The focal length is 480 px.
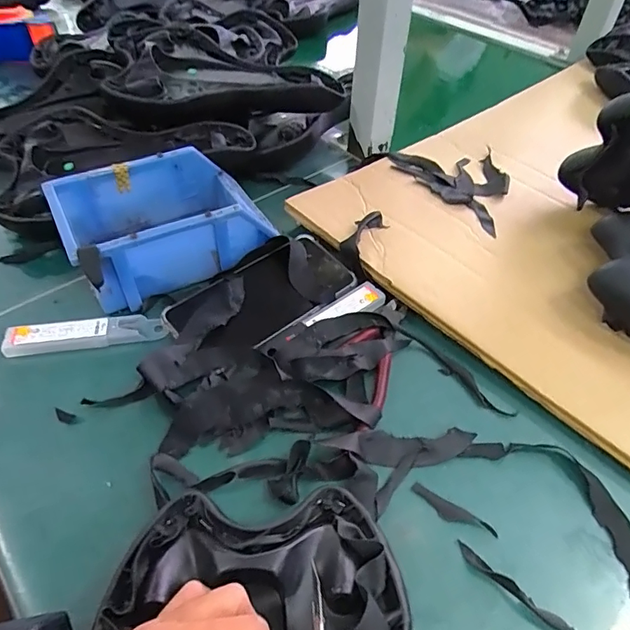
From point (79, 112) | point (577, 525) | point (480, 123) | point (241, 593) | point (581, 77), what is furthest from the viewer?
point (581, 77)

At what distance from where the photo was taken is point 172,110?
0.536 meters

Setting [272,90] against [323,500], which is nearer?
[323,500]

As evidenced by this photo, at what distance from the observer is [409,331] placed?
0.424m

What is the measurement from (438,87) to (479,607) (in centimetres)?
162.9

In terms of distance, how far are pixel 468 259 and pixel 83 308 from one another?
1.181ft

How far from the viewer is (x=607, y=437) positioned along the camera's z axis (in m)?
0.350

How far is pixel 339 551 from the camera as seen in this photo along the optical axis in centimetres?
25.7

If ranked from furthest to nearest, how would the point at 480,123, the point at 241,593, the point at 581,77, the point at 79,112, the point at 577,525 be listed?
the point at 581,77 → the point at 480,123 → the point at 79,112 → the point at 577,525 → the point at 241,593

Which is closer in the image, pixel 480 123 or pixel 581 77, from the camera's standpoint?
pixel 480 123

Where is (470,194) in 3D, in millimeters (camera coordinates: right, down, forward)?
(174, -135, 543)

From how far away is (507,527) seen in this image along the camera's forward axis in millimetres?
316

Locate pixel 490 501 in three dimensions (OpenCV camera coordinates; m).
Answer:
(0.120, 0.127, 0.328)

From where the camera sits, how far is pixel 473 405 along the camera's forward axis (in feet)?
1.241

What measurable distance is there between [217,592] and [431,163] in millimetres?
502

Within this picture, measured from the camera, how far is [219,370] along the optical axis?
38.2 cm

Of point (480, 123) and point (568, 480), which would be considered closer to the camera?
point (568, 480)

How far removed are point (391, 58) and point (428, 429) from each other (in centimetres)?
40.6

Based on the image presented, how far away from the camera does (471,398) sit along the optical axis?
0.383 metres

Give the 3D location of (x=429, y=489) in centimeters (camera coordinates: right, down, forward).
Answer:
(7.9, 12.0, 33.2)

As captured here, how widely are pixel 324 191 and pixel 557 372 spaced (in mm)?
297

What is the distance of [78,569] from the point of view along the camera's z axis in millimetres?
292

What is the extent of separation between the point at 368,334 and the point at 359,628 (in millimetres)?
232
